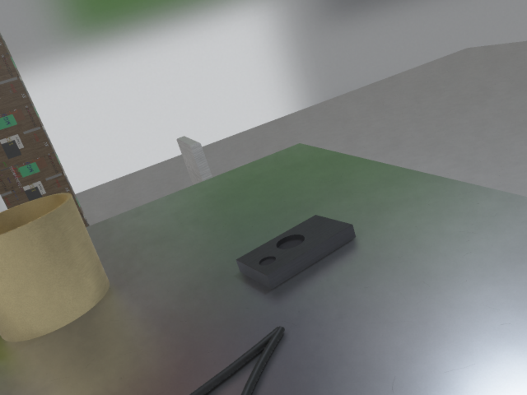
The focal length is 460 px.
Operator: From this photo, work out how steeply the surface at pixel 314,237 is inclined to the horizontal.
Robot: 0°.
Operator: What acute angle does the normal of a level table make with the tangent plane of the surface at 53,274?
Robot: 1°.
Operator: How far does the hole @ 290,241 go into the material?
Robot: 6 millimeters.
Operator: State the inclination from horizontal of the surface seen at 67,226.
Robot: 89°.
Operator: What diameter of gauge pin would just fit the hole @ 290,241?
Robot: 33 millimeters.
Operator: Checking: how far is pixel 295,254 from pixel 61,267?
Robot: 259 millimeters.
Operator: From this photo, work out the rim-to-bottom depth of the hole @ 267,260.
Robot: 3 millimeters.
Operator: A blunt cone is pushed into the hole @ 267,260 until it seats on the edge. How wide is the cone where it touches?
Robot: 19 millimeters.
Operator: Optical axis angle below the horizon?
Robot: 18°.
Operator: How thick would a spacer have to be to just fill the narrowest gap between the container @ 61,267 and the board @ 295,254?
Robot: 177 millimeters.
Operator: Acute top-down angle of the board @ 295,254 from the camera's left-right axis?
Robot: 33°.
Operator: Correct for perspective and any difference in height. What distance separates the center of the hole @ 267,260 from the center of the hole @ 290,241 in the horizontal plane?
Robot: 41 millimeters.
